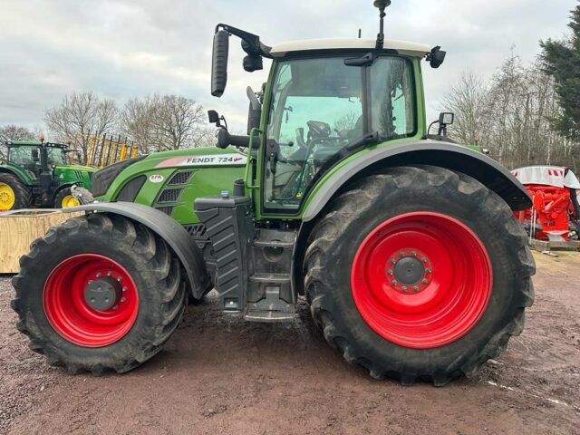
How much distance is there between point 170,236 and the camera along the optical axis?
2.93 metres

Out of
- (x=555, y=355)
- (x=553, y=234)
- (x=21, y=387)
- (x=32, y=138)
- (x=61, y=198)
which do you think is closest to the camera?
(x=21, y=387)

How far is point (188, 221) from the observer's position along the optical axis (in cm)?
380

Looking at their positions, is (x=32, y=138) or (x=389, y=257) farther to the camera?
(x=32, y=138)

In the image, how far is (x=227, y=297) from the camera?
2949mm

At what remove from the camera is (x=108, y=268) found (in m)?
3.09

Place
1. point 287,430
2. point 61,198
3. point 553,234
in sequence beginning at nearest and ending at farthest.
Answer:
point 287,430, point 553,234, point 61,198

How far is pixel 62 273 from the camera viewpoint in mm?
3012

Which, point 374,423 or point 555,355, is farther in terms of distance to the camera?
point 555,355

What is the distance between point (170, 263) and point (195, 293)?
0.95 feet

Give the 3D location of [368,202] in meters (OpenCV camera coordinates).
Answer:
(0.52, -0.10, 2.67)

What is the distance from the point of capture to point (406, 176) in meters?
2.70

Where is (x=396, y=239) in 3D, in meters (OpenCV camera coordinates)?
(0.77, 0.16, 2.90)

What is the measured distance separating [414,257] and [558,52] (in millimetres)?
24184

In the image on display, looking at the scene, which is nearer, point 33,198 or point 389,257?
point 389,257

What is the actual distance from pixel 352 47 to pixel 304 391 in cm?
249

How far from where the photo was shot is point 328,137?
123 inches

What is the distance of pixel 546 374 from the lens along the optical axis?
2998mm

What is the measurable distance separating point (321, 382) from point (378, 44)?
248cm

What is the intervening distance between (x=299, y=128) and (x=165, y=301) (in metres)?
1.64

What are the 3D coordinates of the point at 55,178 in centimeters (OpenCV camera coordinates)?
(-789, -133, 1348)

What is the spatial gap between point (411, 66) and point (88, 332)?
3235 mm

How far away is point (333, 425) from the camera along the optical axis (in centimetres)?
235
